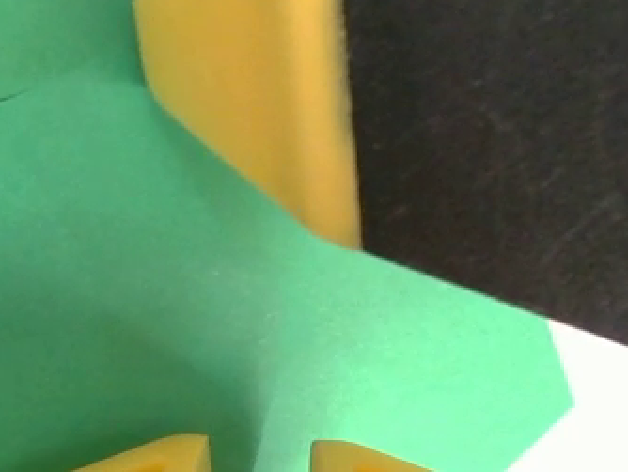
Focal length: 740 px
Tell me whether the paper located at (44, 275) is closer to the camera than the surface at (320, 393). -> yes
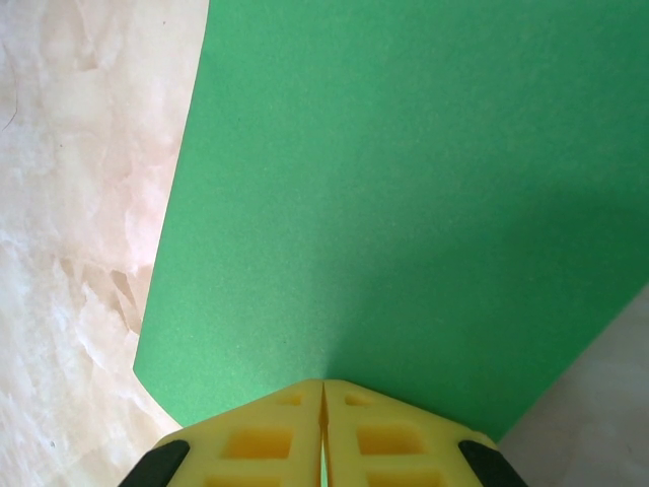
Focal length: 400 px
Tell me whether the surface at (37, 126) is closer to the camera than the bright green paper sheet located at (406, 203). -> no
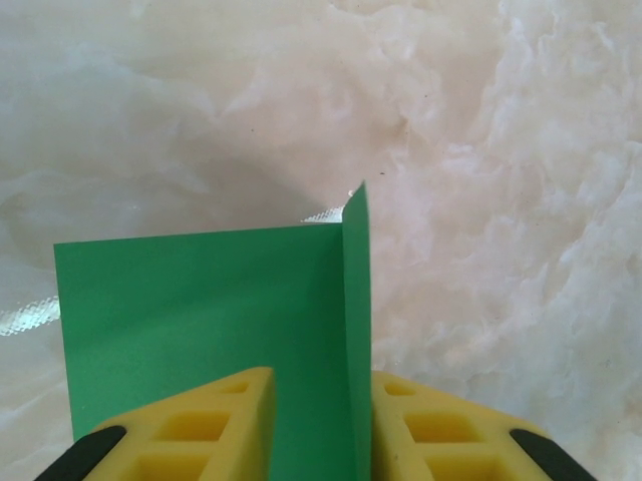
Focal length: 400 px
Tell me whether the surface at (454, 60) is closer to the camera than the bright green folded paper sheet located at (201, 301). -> no
